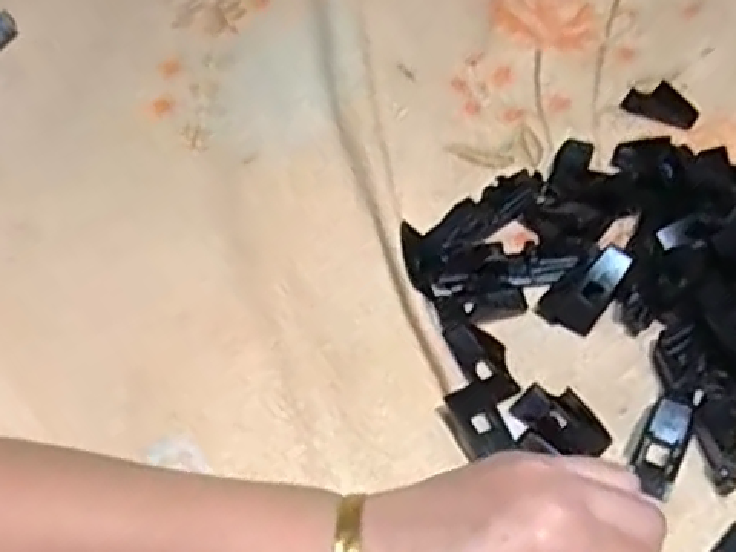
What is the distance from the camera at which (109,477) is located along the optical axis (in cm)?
28.9

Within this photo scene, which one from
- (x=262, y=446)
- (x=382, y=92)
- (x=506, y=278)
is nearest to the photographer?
(x=262, y=446)

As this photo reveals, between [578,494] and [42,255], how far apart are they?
0.281 m

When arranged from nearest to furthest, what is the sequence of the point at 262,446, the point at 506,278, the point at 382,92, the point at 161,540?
the point at 161,540 → the point at 262,446 → the point at 506,278 → the point at 382,92

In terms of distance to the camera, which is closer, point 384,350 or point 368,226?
point 384,350

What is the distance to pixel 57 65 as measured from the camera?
54.3 centimetres

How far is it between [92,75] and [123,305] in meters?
0.208

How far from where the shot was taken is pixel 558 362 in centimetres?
37.3

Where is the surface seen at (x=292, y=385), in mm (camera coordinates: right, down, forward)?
(-33, 47, 367)

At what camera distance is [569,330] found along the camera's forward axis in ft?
1.270

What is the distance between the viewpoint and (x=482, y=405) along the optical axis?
0.347 m

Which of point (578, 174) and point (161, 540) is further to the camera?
point (578, 174)

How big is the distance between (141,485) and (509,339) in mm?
173

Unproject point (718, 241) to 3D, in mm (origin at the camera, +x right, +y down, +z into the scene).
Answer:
(153, -15, 368)

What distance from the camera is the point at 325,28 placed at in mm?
531

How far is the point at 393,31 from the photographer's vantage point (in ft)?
1.736

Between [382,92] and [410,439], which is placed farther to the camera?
[382,92]

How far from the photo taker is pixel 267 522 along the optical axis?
27.4 cm

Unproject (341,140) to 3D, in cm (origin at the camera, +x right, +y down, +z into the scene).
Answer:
(-1.4, -7.4, 46.8)

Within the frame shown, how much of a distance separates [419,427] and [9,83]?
0.340m

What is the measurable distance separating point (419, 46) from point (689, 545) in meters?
0.330

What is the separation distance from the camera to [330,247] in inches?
16.54

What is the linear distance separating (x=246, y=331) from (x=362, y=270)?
0.064 meters
